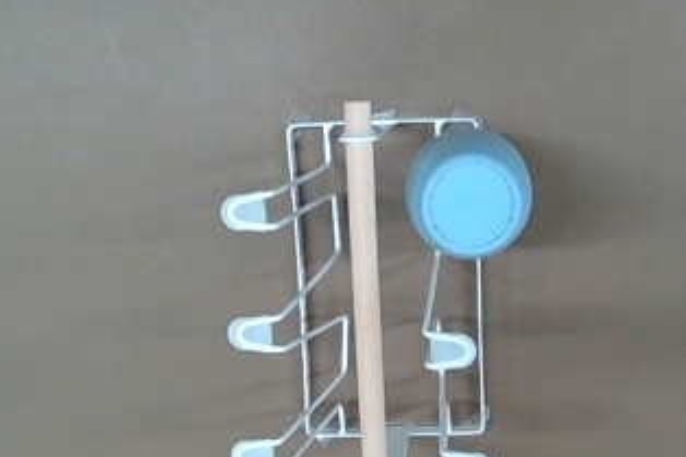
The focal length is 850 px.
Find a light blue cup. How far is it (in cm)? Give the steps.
Pixel: (468, 180)
Endpoints: (424, 148), (515, 239)
Apparent size = √((515 − 424)² + (239 − 148)²) = 129 px
Physical size ≈ 7.1 cm
Distance = focal length × physical size / apparent size = 850 × 7.1 / 129 = 46.8 cm
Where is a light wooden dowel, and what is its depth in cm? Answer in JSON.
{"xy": [355, 110], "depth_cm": 41.7}
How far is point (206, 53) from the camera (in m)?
0.59
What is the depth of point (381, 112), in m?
0.59
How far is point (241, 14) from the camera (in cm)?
58.0
